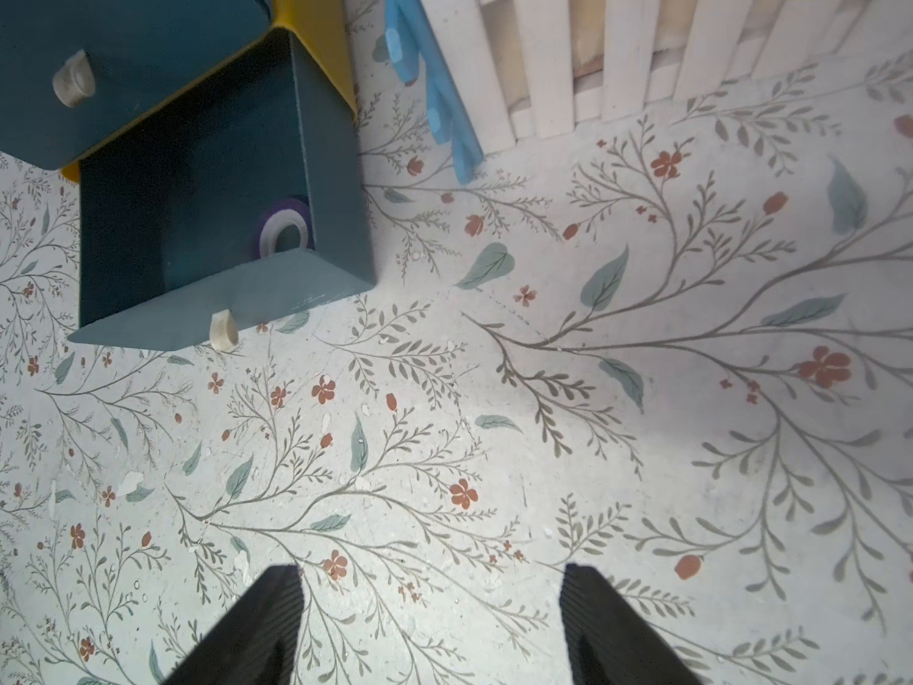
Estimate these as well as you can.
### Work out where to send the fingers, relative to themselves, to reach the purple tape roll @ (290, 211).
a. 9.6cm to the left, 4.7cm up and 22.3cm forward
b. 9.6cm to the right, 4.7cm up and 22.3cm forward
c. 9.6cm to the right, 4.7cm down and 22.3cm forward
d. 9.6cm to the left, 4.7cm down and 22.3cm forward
a

